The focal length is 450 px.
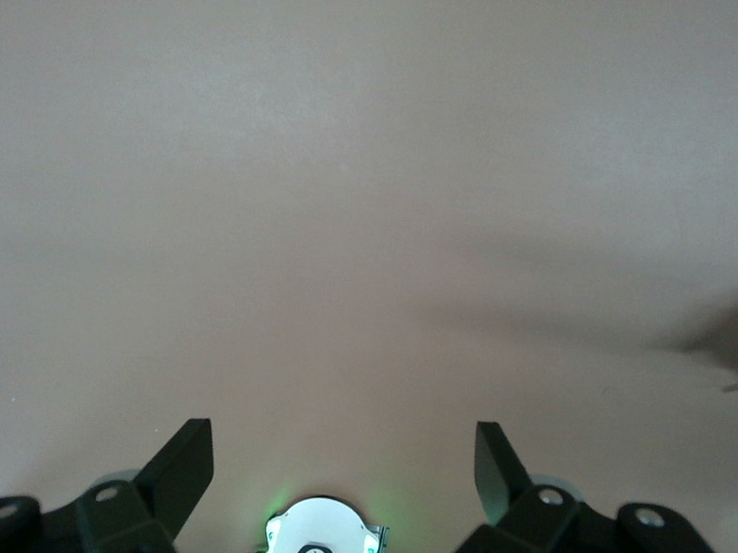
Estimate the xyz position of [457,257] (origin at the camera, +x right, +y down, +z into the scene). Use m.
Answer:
(0.113, -0.032, 0.598)

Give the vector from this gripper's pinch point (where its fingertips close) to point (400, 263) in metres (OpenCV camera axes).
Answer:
(0.048, -0.087, 0.439)

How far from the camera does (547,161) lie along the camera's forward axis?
56.1 centimetres

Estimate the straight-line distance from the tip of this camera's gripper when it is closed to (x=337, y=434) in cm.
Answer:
54.1

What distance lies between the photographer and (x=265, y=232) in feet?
1.975

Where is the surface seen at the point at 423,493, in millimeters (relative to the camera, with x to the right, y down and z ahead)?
(80, 331, 693)

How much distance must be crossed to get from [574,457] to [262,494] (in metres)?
0.487

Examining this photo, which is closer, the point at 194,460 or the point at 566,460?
the point at 194,460

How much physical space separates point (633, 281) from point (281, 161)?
49.1cm

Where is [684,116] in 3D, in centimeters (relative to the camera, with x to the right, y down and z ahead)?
(37.9, -20.0, 53.9)

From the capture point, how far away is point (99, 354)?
26.07 inches

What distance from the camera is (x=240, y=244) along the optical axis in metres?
0.608

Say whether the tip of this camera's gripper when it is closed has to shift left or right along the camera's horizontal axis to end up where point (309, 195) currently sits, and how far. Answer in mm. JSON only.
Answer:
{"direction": "left", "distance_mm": 72}

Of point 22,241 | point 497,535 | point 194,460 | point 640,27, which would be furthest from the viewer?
point 22,241

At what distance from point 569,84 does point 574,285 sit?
0.253 m

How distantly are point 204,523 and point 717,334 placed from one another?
2.722ft

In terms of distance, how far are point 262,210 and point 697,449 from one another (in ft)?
2.324

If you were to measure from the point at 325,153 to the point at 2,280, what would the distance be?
508 millimetres

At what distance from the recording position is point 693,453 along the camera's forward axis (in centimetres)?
64.7

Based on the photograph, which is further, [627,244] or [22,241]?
[22,241]

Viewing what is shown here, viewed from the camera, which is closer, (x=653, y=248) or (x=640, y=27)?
(x=640, y=27)

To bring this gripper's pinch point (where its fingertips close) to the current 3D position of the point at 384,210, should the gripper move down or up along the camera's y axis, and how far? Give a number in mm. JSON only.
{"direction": "up", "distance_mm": 156}

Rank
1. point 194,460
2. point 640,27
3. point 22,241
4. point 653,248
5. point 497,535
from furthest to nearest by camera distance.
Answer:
point 22,241
point 653,248
point 640,27
point 194,460
point 497,535

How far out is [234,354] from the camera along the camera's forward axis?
25.61 inches

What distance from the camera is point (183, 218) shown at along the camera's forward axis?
60.2 cm

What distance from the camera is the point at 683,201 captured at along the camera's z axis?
0.563 meters

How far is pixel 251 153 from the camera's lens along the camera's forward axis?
1.892 feet
